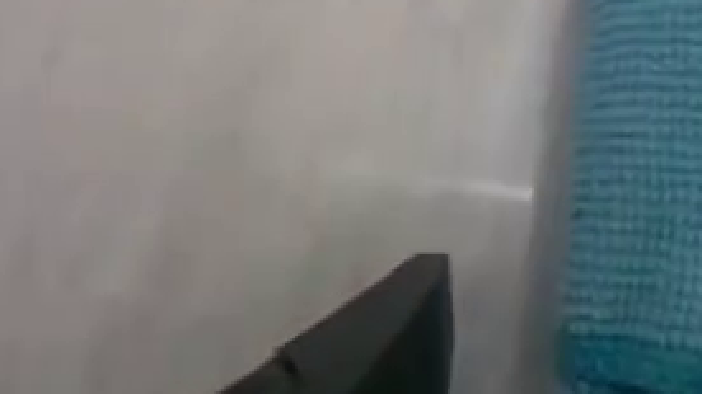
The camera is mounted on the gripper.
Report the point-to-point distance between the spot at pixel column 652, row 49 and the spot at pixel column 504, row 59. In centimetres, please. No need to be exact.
2 cm
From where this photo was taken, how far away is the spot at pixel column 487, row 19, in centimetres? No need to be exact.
12 cm
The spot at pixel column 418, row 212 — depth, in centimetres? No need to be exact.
11 cm
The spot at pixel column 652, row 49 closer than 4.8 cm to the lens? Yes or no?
No
